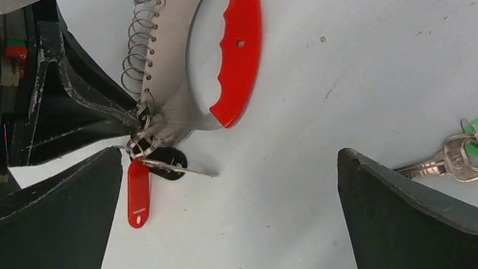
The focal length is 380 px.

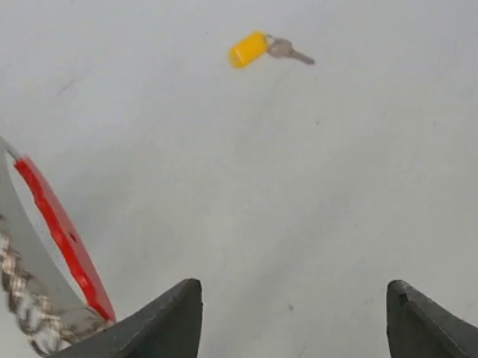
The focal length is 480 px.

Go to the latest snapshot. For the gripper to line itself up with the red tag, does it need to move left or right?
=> left
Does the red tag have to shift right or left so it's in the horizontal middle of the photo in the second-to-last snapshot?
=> right
